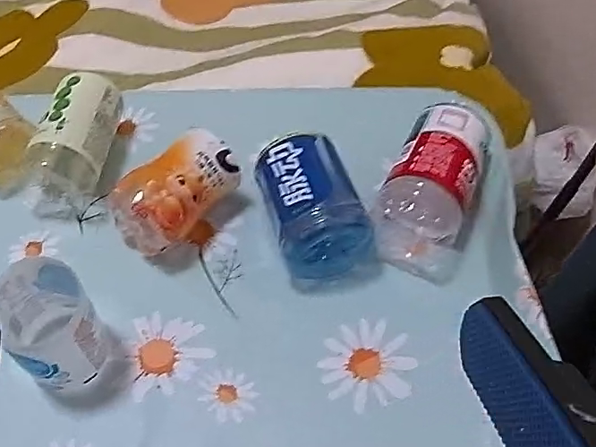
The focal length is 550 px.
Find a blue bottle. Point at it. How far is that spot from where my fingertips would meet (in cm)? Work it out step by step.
Where the fingertips would meet: pixel (229, 297), depth ≈ 12.9 cm
Blue bottle: pixel (315, 209), depth ≈ 34.5 cm
Ahead = object depth - fingertip depth = 34.5 - 12.9 = 21.6 cm
Right of the fingertips ≈ 5.6 cm
Down from the fingertips ≈ 0.4 cm
Total distance = √(ahead² + right² + down²) = √(21.6² + 5.6² + 0.4²) = 22.3 cm
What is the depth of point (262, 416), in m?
0.310
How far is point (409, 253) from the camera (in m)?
0.384
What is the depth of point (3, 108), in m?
0.437
